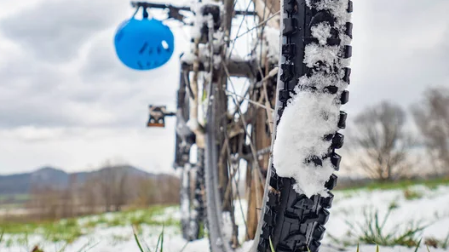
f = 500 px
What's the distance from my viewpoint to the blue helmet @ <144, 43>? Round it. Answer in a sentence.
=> The camera is separated from the blue helmet @ <144, 43> by 163 cm.
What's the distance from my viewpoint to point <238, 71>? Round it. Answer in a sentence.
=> The camera is separated from point <238, 71> by 141 cm.
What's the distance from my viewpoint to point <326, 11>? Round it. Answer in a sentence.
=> The camera is separated from point <326, 11> by 90 cm.
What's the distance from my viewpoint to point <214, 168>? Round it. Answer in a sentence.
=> The camera is separated from point <214, 168> by 151 cm.
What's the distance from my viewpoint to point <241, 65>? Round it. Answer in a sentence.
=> The camera is separated from point <241, 65> by 141 cm.
